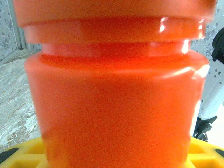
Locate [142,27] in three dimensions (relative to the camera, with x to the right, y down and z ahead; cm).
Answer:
(1.0, -1.9, 4.5)

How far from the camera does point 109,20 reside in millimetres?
43

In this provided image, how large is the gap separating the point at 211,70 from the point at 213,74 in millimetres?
11

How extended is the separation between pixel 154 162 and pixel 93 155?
2.4 cm

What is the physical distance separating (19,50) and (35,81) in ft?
2.46

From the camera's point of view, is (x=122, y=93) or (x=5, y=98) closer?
(x=122, y=93)

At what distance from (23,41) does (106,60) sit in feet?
2.55

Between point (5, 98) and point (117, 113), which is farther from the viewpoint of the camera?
point (5, 98)

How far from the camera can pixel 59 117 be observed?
0.05m

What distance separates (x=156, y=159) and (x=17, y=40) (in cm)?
79.2

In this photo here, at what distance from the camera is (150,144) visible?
5.2 centimetres

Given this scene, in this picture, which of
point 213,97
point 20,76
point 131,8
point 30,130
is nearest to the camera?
point 131,8

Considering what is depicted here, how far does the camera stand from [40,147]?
68mm

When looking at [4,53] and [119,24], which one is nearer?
[119,24]

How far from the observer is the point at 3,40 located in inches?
22.24

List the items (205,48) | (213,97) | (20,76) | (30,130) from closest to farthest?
(213,97)
(30,130)
(20,76)
(205,48)

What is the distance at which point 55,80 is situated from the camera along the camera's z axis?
4.8 cm

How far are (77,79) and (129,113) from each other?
21 millimetres

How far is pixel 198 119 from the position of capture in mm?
415

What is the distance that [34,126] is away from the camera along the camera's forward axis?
40.0 centimetres

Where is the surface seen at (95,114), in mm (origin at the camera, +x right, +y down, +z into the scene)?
(-7, 11, 48)

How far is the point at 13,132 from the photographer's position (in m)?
0.37

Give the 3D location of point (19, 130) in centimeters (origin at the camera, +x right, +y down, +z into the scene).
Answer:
(-26.4, 12.9, 38.0)
